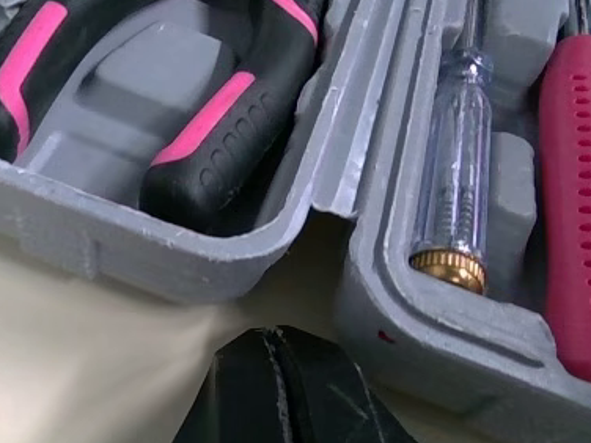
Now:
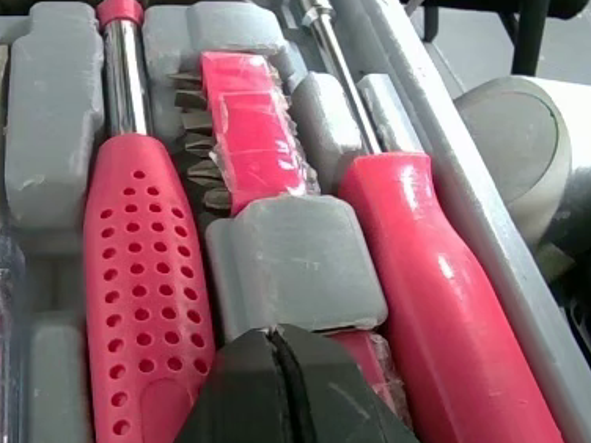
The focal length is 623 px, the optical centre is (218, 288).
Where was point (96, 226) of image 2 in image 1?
[567, 82]
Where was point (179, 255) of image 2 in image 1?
out of view
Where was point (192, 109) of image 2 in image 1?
out of view
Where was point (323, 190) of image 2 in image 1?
out of view
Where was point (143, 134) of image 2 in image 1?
out of view
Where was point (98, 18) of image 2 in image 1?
out of view
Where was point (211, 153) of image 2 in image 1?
out of view
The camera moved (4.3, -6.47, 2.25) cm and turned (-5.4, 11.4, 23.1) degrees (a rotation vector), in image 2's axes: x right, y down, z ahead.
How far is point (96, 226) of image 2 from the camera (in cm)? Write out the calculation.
Same point in image 1: (567, 82)
Lens distortion: small
Corrected for the turn = (567, 82) rotated by (5.4, -11.4, -23.1) degrees = (320, -61)
Shift in y = -61 - 226 = -287 px
Pixels from centre = -61 - 288 = -349 px
Depth = (focal length * move down - pixels from centre * move ahead) / shift = (623 * (-6.47) - (-349) * 2.25) / (-287) = (-4030.81 - (-785.25)) / (-287) = -3245.56 / (-287) = 11.3 cm
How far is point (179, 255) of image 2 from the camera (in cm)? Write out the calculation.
Same point in image 1: out of view, so can't triangulate
Depth ≈ 10.7 cm
